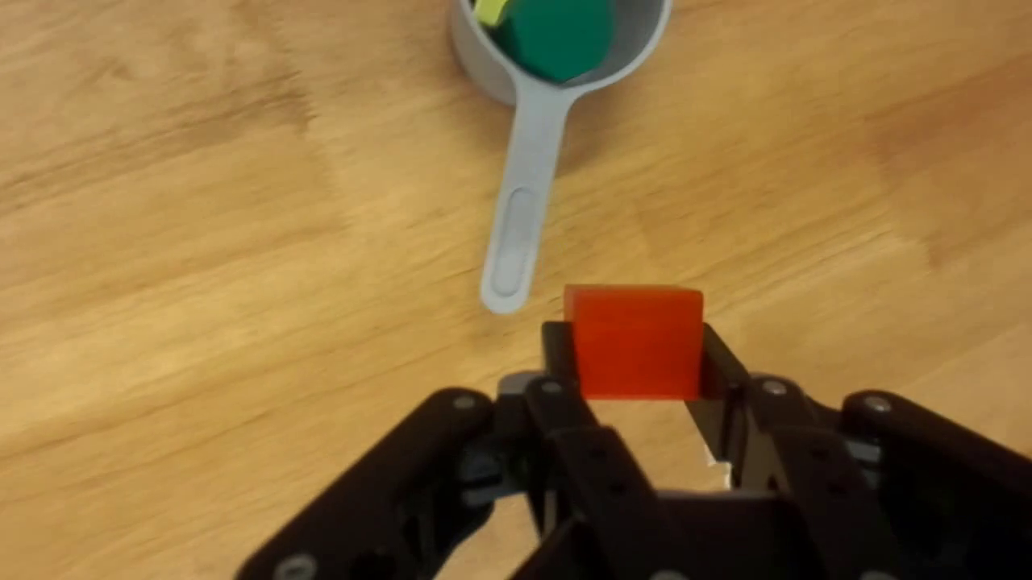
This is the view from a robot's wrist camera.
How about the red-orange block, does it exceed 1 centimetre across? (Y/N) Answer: Y
